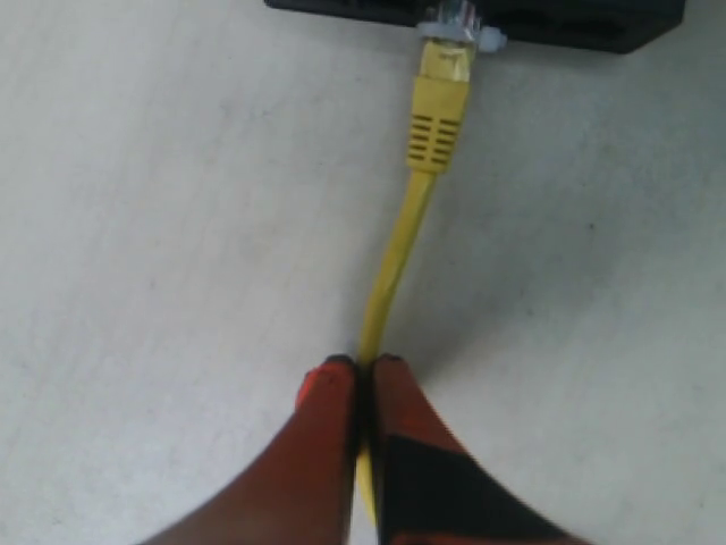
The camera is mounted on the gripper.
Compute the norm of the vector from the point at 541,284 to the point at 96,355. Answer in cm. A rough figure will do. I'd say 11 centimeters.
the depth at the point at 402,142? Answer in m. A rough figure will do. Approximately 0.13 meters.
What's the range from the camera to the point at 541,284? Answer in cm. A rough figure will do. Approximately 13 centimeters.
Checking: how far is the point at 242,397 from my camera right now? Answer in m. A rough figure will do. Maybe 0.13 meters.
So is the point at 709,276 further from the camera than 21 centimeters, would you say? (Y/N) N
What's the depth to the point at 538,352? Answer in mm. The depth is 131 millimeters.
